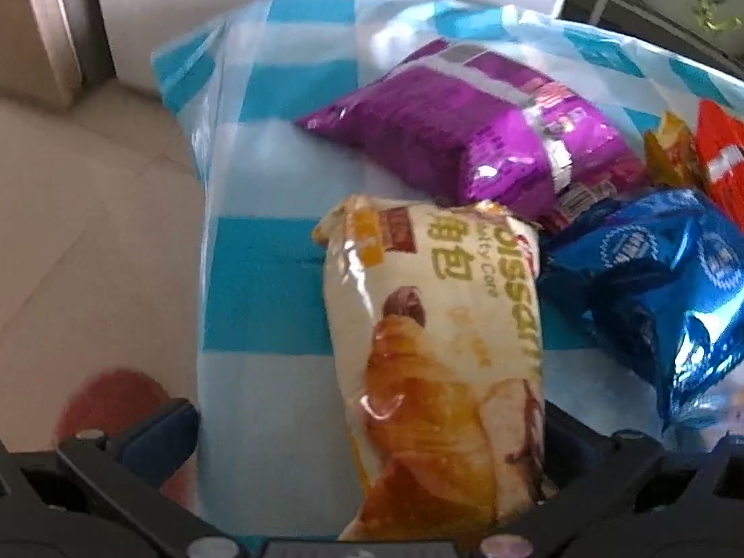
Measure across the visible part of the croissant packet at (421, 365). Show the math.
Physical size ≈ 4.9 cm
Edge pixels: (336, 369), (541, 361)
Apparent size = √((541 - 336)² + (369 - 361)²) = 205 px
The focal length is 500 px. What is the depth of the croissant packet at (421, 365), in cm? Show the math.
Depth = focal length · physical size / apparent size = 500 · 4.9 / 205 = 12.0 cm
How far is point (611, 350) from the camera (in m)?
0.16
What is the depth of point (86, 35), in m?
0.56
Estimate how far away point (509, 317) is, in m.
0.12
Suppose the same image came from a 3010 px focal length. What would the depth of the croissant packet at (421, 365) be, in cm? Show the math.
Depth = focal length · physical size / apparent size = 3010 · 4.9 / 205 = 71.9 cm
